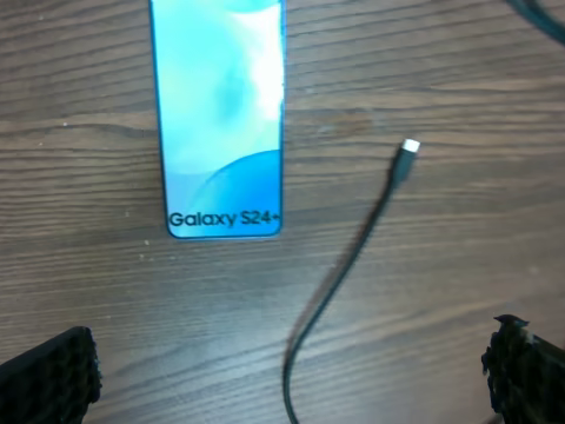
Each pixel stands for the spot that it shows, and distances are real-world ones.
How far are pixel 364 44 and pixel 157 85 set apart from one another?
5.07 inches

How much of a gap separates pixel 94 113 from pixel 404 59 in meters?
0.195

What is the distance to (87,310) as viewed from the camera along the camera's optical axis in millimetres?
263

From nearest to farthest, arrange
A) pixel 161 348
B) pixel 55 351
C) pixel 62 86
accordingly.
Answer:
1. pixel 55 351
2. pixel 62 86
3. pixel 161 348

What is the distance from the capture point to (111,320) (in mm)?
267

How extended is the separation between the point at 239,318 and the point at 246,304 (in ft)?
0.040

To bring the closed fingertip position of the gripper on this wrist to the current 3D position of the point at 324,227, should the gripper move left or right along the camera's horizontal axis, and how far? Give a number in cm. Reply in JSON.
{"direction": "right", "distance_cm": 3.0}

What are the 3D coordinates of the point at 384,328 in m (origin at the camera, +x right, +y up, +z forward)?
(0.078, -0.089, 0.293)

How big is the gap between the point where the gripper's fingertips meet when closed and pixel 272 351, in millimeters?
205

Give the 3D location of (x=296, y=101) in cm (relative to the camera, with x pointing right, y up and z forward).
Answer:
(0.8, 6.9, 24.1)

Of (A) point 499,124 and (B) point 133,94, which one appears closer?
(B) point 133,94

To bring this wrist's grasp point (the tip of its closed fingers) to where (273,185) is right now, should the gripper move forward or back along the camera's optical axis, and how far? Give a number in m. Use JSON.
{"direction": "forward", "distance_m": 0.150}

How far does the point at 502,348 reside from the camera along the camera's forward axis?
0.293 feet

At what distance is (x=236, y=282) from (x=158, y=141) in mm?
108

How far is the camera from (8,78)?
8.65 inches

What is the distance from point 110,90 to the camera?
22.8cm

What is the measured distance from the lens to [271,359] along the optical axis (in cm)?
28.9

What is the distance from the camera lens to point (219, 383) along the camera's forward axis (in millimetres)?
290

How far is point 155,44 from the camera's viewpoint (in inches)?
8.60

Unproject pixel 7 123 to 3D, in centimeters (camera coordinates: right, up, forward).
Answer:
(-16.4, 5.3, 22.6)

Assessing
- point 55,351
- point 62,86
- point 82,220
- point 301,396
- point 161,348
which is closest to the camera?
point 55,351

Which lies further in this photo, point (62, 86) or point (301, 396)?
point (301, 396)

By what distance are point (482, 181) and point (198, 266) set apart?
8.18 inches

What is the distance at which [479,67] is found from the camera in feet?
0.817

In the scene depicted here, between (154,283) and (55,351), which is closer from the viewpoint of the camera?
(55,351)

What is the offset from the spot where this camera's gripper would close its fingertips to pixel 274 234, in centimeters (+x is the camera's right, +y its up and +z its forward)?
(-0.4, 1.9, 16.1)
